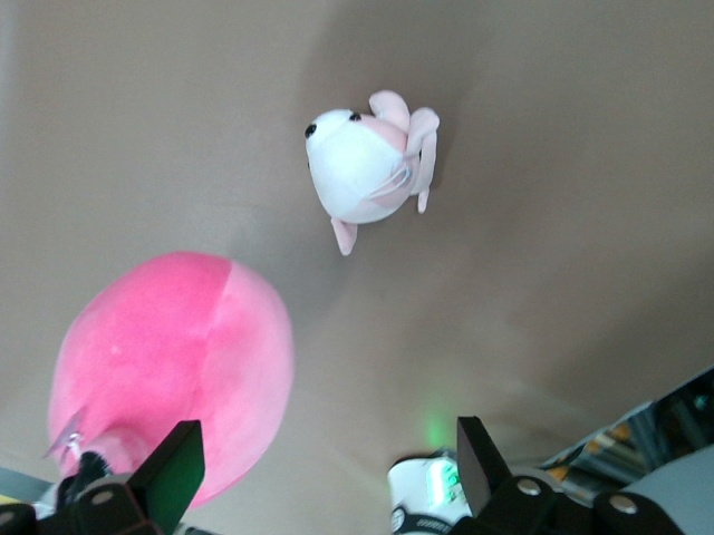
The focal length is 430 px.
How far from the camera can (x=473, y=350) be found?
2.353 feet

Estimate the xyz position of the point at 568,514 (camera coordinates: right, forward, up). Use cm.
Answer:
(5.0, 10.2, -5.8)

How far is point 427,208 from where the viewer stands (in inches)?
22.69

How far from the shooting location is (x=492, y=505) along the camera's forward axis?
0.103m

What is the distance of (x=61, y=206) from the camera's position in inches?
24.84

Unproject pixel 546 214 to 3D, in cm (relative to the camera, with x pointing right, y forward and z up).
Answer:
(24.5, 56.6, 7.2)

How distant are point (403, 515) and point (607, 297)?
55.2cm

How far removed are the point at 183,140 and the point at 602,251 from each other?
1.901 ft

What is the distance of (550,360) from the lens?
71.5 centimetres

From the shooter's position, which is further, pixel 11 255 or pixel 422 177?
pixel 11 255

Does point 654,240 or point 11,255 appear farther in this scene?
point 11,255

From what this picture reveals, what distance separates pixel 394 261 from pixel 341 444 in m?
0.486

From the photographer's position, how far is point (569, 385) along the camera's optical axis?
74.6 cm

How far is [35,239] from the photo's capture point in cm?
67.1

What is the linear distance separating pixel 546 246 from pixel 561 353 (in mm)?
216

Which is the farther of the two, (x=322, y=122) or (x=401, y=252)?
(x=401, y=252)

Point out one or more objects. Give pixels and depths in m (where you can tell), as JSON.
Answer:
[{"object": "small pale pink-and-white plush", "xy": [363, 167], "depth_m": 0.384}, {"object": "pink toy", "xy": [167, 357]}]

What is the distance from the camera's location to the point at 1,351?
84.6 centimetres
